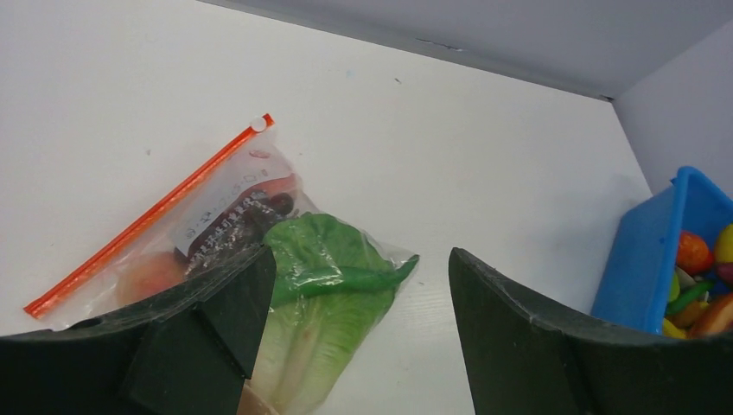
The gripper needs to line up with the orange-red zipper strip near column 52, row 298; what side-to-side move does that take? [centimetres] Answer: Left by 26.9 centimetres
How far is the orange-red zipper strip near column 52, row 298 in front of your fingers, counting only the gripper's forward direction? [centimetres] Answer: ~5.8 centimetres
